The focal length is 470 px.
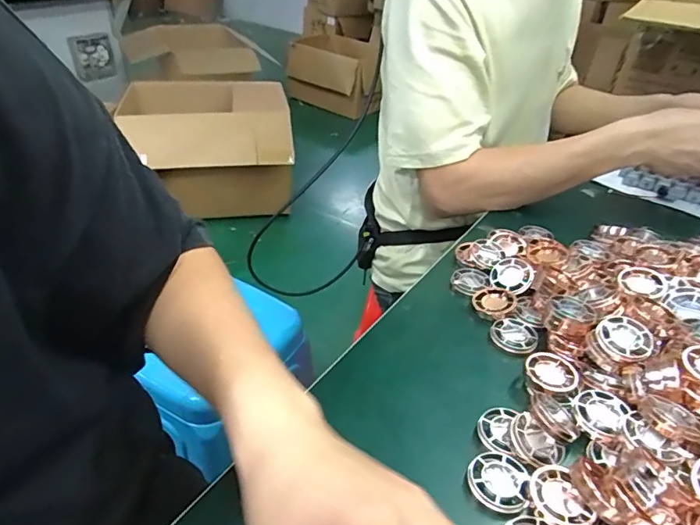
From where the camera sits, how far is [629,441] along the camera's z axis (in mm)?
315

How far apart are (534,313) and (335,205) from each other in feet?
5.932

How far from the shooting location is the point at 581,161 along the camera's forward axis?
582 millimetres

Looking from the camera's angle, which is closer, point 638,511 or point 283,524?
point 283,524

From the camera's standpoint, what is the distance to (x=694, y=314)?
0.407 metres

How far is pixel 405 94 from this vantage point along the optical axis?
1.993 ft

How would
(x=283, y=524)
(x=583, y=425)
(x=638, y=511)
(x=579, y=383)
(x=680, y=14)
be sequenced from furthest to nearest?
(x=680, y=14)
(x=579, y=383)
(x=583, y=425)
(x=638, y=511)
(x=283, y=524)

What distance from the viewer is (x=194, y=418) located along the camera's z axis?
685 mm

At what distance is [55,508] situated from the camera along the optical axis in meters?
0.267

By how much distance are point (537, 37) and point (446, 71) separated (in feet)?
0.472

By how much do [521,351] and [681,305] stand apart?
0.147 metres

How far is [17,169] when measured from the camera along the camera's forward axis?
20.2 cm

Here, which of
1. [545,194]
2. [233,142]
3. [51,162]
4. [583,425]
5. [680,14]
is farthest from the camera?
[233,142]

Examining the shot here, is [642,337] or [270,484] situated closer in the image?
[270,484]

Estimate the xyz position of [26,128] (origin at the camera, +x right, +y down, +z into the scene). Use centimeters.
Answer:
(-13.8, -5.7, 20.0)

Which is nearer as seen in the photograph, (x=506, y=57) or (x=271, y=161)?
(x=506, y=57)

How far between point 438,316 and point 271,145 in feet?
4.860

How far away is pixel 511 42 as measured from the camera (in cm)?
63.0

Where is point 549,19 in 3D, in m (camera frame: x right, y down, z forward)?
(0.258, -0.314, 0.641)

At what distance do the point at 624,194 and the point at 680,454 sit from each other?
0.485 metres

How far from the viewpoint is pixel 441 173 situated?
0.621 metres

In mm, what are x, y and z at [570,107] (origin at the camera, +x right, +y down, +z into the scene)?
(409, -286, 912)

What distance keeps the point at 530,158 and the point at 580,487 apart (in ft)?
1.394
